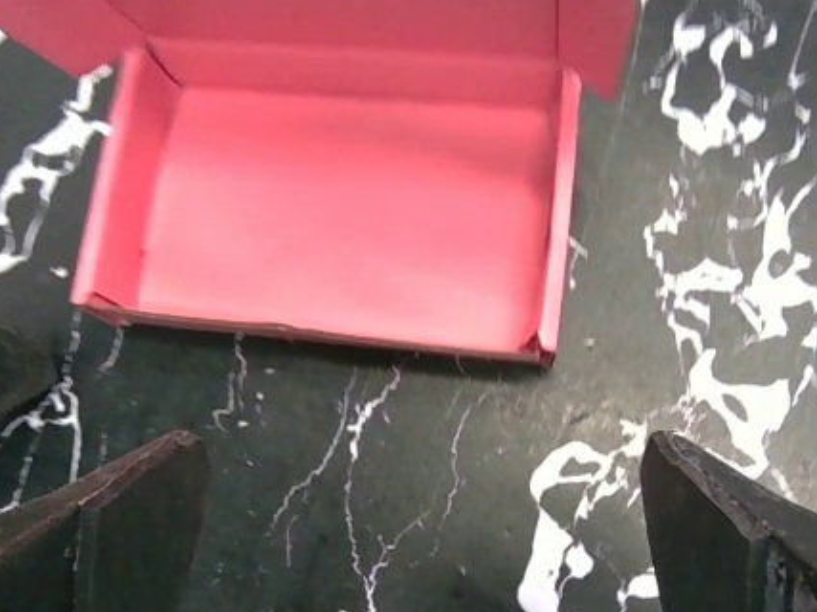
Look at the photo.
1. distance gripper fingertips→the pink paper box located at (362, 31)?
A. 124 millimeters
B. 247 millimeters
A
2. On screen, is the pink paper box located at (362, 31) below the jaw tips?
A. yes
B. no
B
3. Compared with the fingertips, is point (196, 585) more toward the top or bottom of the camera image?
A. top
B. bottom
B
